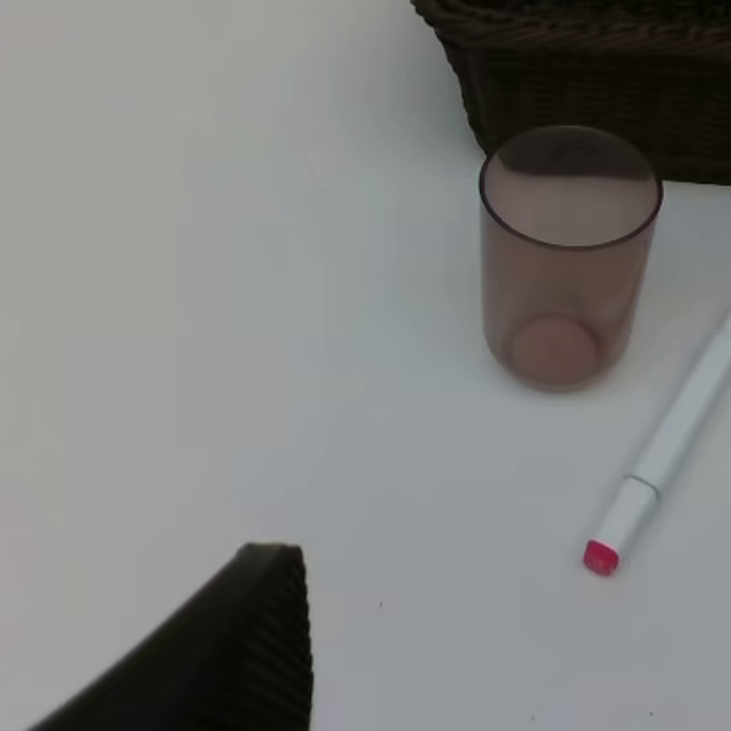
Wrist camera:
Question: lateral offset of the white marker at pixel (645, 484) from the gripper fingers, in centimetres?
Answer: About 5 centimetres right.

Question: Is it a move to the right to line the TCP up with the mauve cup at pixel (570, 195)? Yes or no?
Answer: yes

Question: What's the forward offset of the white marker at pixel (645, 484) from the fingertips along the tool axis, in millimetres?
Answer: 272 millimetres from the fingertips.

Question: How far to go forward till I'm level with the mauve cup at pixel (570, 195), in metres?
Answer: The mauve cup at pixel (570, 195) is 0.32 metres ahead.

